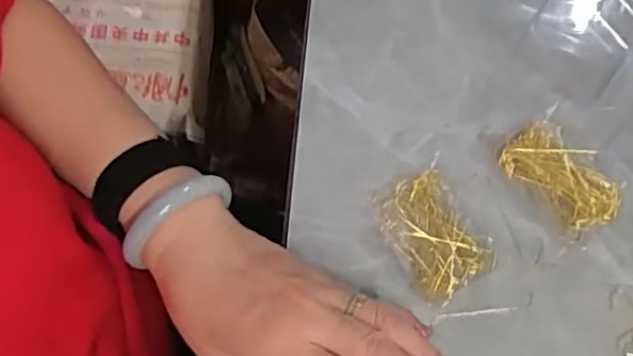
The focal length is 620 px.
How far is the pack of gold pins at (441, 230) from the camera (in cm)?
36.7
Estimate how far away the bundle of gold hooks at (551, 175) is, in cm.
37.6
